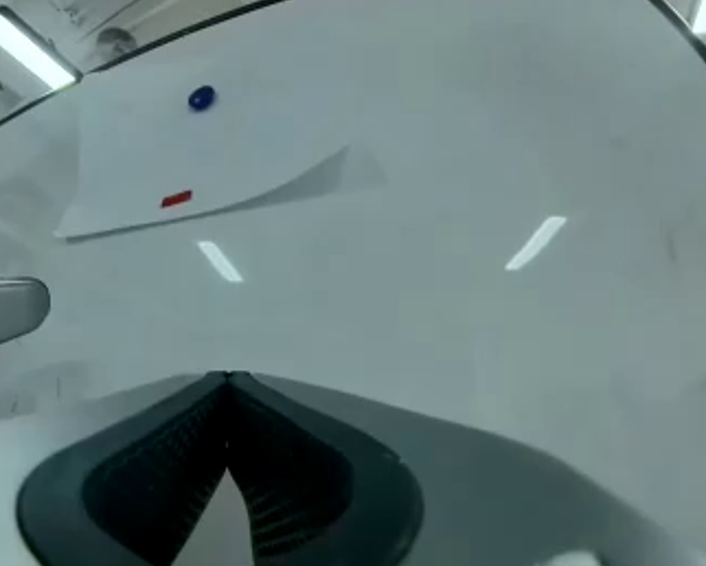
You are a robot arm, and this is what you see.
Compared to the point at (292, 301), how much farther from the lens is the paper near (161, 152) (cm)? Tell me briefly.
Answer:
About 4.9 centimetres further away.
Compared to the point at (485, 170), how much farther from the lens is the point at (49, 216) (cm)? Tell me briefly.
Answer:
About 3.7 centimetres further away.
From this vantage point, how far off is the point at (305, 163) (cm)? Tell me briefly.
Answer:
23.2 centimetres or so.
